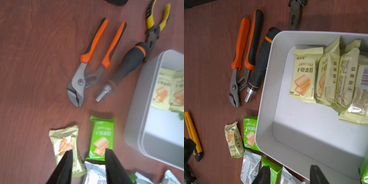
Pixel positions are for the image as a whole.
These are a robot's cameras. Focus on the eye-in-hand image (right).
Prompt: If the jaws kept going straight ahead, would they pass within 3.7 cm of the box seen at (x=267, y=103)?
1. No
2. Yes
Response: 1.

Prompt: Question for the scene: gripper goes 20 cm ahead in its facing direction — is the box seen at (x=267, y=103) still beyond it?
1. Yes
2. No
Response: 2.

